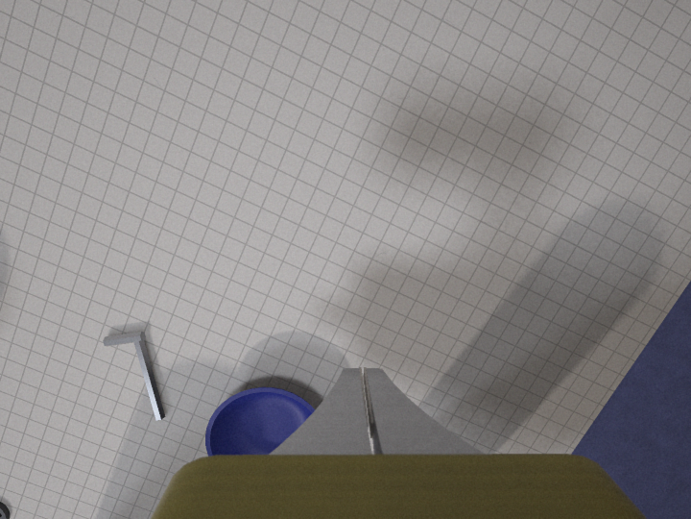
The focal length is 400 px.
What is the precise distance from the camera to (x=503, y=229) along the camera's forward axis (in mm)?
247

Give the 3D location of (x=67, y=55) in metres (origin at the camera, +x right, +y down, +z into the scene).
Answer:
(-0.154, -0.113, 0.221)

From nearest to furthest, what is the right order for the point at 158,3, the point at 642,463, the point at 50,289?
the point at 158,3, the point at 50,289, the point at 642,463

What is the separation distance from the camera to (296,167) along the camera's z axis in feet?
0.78

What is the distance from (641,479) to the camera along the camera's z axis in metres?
1.42

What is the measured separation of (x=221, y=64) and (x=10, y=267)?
0.595 ft

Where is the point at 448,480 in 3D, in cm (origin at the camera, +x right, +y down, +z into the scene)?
(1.6, 3.4, 6.1)

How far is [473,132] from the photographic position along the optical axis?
23.3 cm

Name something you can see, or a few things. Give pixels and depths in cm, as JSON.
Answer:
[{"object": "hex key", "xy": [144, 365], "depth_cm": 25.7}, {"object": "bowl", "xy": [255, 421], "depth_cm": 27.0}]

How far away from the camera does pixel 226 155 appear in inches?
9.22

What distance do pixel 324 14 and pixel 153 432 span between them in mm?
287

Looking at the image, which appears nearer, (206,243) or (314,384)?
(206,243)

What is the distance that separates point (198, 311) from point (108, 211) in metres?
0.08

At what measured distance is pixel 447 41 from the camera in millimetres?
222

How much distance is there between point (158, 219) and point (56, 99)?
0.09m

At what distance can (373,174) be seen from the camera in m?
0.24

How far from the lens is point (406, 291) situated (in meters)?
0.26

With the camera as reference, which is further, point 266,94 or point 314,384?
point 314,384
